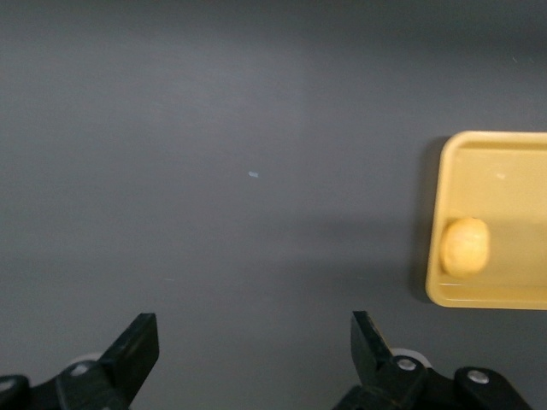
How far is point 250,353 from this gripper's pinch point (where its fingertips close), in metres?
0.441

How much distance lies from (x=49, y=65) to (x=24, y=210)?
0.227 m

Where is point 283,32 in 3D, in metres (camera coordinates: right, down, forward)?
(0.010, -0.247, 0.461)

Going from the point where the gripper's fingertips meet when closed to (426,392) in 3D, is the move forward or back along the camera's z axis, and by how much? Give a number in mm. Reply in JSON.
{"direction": "back", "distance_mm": 66}

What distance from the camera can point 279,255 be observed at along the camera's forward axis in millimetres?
527

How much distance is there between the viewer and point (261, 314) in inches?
21.57

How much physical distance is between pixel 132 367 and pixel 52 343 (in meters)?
0.581

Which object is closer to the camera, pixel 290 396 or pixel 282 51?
pixel 282 51

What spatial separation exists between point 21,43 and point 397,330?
2.364 feet

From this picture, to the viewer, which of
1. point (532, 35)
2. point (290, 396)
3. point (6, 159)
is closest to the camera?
point (532, 35)

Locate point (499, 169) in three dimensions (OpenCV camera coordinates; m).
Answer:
(0.333, -0.058, 0.490)

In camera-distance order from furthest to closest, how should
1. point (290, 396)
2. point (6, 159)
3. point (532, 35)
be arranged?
point (290, 396)
point (6, 159)
point (532, 35)

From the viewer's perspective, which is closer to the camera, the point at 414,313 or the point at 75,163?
the point at 75,163

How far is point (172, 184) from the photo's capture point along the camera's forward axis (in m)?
0.507

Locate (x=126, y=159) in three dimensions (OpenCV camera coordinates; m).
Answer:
(-0.227, -0.075, 0.501)

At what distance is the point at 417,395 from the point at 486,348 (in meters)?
0.586

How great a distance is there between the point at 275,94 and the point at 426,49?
0.221m

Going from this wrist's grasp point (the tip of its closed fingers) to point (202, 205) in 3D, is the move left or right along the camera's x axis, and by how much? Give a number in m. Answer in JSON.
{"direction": "left", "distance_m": 0.103}

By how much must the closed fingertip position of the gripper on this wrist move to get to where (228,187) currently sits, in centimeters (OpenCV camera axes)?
(-6.2, -9.5, 34.2)

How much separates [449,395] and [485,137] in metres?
0.461

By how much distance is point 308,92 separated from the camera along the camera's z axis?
1.563 feet

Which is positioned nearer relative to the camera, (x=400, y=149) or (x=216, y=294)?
(x=400, y=149)

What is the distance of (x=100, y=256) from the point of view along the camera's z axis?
1.750ft

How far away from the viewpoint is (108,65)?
474 mm

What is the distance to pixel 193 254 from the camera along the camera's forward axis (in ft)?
1.736

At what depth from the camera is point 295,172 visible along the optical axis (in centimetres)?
50.0

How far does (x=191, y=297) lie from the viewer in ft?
1.786
